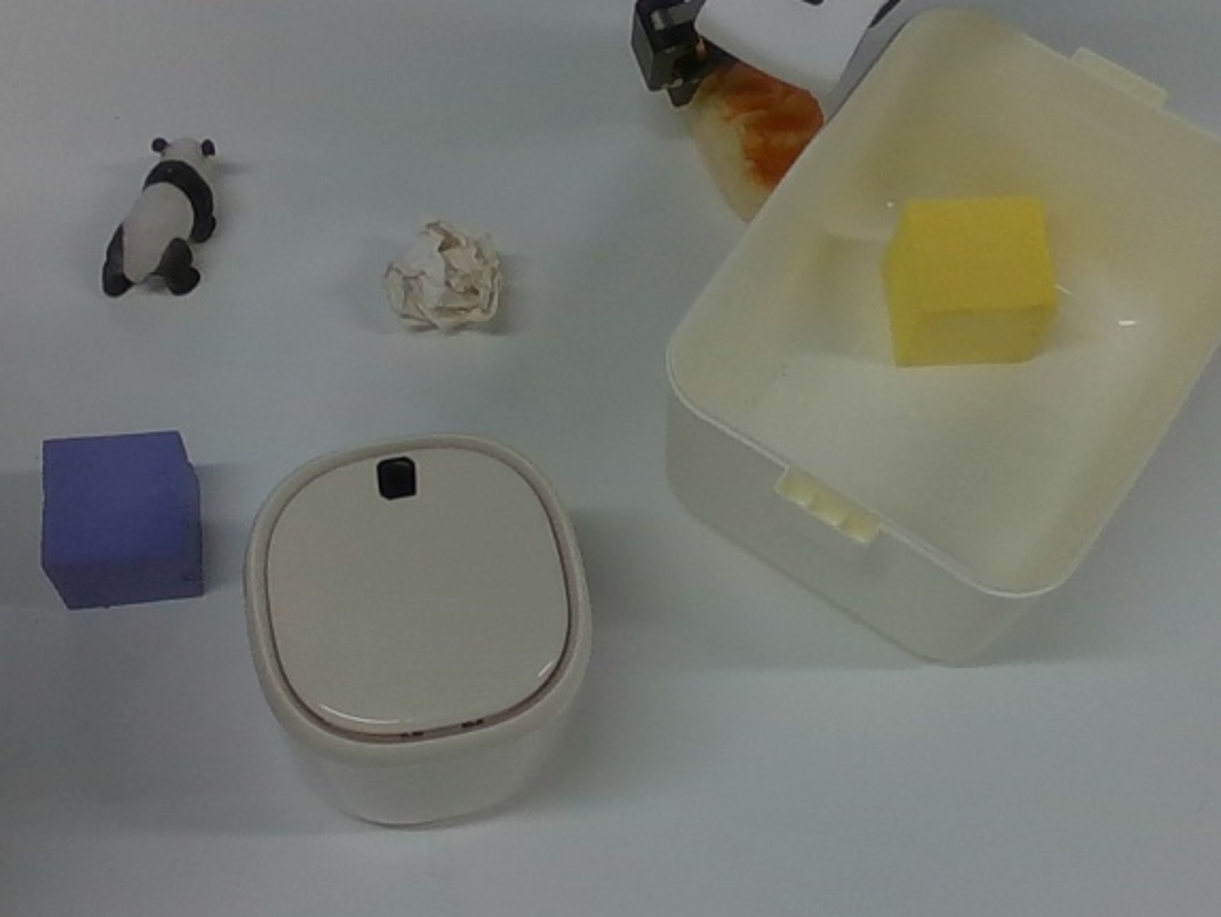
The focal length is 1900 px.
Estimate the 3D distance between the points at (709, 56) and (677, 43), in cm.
3.9
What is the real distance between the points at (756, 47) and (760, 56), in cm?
0.5
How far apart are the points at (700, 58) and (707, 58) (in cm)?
0.4
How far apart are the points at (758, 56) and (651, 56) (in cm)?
12.8
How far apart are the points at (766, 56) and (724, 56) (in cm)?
13.4
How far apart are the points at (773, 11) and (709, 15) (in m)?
0.026
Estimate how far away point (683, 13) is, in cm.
86.8
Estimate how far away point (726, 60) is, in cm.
90.2
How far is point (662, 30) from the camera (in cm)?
86.5
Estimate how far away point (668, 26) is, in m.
0.866
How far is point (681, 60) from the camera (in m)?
0.920
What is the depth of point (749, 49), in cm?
76.7
